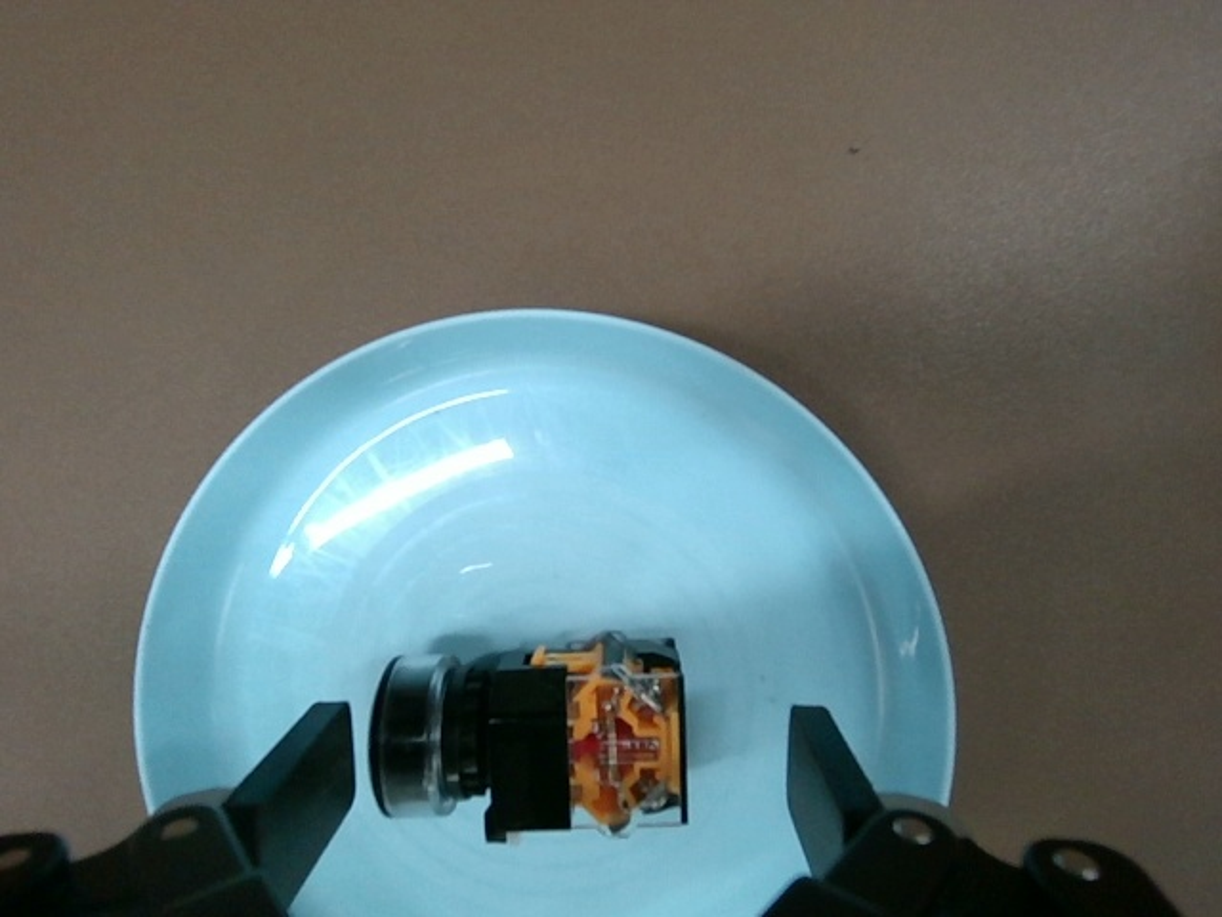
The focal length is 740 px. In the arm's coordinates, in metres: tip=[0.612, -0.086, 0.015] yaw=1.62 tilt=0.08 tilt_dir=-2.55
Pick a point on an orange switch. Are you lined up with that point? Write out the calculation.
Orange switch: at (535, 738)
Going straight down, the gripper lands at: (570, 746)
Offset right in the picture ≈ -0.006 m
Offset up in the picture ≈ 0.005 m
Picture right, in the arm's axes = (cos(yaw), sin(yaw)) = (cos(1.62), sin(1.62)) = (-0.049, 0.999)
Picture up, in the arm's axes = (-sin(yaw), cos(yaw)) = (-0.999, -0.049)
Move = offset right × picture right + offset up × picture up = -0.006 × (-0.049, 0.999) + 0.005 × (-0.999, -0.049) = (-0.005, -0.006) m
Goal = tip + move = (0.612, -0.086) + (-0.005, -0.006) = (0.607, -0.092) m
Distance to move = √((-0.005)² + (-0.006)²) = 0.008 m
Lined up (within 0.02 m)? 0.008 < 0.02, so yes
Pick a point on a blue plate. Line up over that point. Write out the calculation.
Blue plate: at (573, 421)
Going straight down, the gripper lands at: (570, 746)
Offset right in the picture ≈ 0.002 m
Offset up in the picture ≈ 0.072 m
Picture right, in the arm's axes = (cos(yaw), sin(yaw)) = (cos(1.62), sin(1.62)) = (-0.049, 0.999)
Picture up, in the arm's axes = (-sin(yaw), cos(yaw)) = (-0.999, -0.049)
Move = offset right × picture right + offset up × picture up = 0.002 × (-0.049, 0.999) + 0.072 × (-0.999, -0.049) = (-0.072, -0.002) m
Goal = tip + move = (0.612, -0.086) + (-0.072, -0.002) = (0.540, -0.088) m
Distance to move = √((-0.072)² + (-0.002)²) = 0.072 m
Lined up already (within 0.02 m)? 0.072 ≥ 0.02, so no
